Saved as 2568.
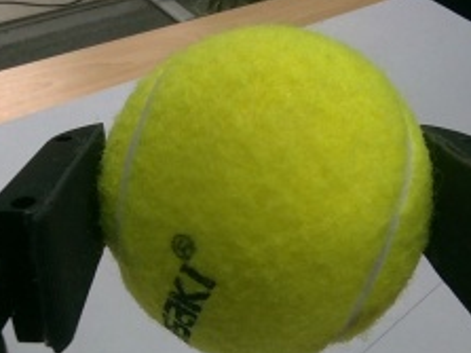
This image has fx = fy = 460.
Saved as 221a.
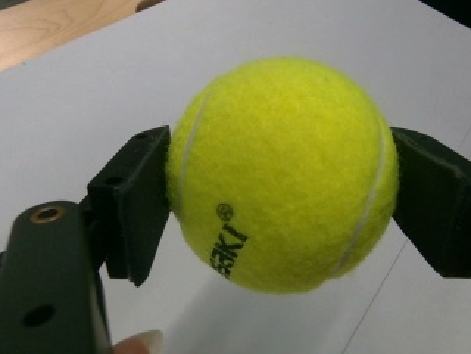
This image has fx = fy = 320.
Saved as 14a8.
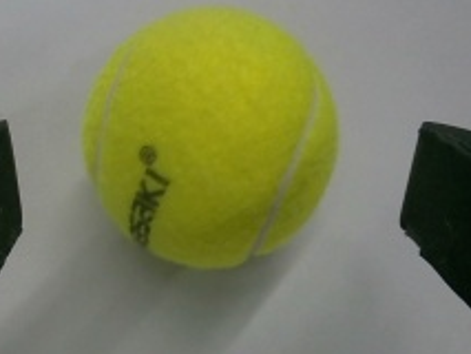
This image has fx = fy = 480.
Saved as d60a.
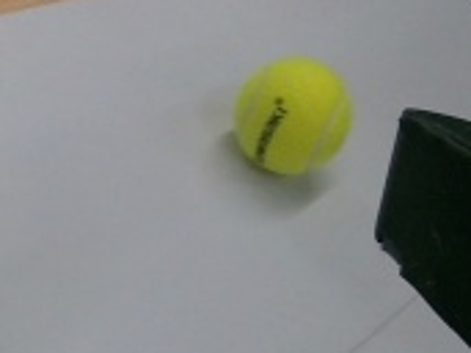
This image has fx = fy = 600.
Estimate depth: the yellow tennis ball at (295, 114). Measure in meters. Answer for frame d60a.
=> Somewhere near 0.337 metres.
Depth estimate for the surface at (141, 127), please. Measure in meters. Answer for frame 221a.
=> Roughly 0.234 metres.
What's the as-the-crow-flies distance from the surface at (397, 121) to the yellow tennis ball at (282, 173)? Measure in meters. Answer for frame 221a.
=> It comes to 0.251 metres.
